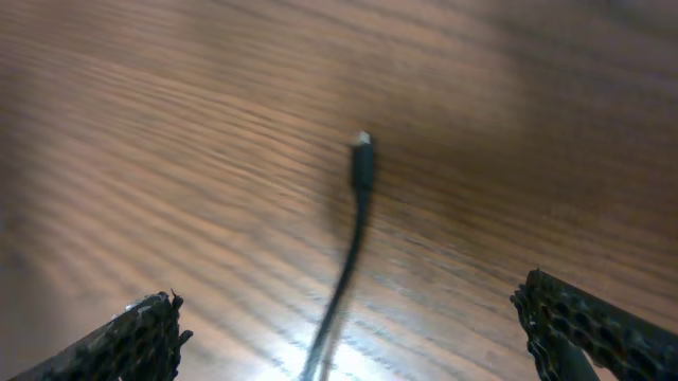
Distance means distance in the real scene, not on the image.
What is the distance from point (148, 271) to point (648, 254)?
244 millimetres

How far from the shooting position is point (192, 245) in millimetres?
189

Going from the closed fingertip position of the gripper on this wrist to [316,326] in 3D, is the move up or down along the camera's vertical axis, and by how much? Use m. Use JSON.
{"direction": "down", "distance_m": 0.033}

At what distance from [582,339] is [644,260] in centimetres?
11.3

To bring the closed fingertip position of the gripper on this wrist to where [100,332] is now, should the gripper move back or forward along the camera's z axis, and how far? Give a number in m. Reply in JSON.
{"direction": "back", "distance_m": 0.023}

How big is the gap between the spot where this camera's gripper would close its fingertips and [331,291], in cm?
7.7

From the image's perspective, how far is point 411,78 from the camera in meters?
0.18

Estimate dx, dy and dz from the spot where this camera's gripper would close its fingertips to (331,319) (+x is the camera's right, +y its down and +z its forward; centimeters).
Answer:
(-0.2, 2.9, 7.3)

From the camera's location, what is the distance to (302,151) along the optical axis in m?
0.18

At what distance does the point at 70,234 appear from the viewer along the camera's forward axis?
20.8 centimetres

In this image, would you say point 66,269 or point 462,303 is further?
point 66,269

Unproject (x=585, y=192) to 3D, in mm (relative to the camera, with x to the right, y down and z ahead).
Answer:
(112, 2, 153)

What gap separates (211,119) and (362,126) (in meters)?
0.09

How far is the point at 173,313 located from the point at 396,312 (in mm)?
103

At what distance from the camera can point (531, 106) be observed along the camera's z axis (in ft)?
0.53

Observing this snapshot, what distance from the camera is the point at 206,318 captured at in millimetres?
182

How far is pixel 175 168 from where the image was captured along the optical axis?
0.20 m

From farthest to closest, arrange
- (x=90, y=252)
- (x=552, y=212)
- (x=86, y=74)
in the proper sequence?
(x=86, y=74) → (x=90, y=252) → (x=552, y=212)

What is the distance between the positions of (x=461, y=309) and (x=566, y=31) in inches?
5.60

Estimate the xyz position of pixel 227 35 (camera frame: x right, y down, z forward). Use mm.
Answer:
(-65, -92, 204)

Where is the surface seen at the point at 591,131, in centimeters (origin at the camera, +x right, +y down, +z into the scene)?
(11.7, -2.6, 15.6)

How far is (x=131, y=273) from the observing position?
0.640 ft

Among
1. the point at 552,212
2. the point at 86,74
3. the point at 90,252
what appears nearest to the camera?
the point at 552,212

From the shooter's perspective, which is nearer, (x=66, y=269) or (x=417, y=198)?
(x=417, y=198)

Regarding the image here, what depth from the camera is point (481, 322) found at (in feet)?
0.51

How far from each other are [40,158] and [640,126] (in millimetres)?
335

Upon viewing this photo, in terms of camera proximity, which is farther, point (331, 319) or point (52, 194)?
point (52, 194)
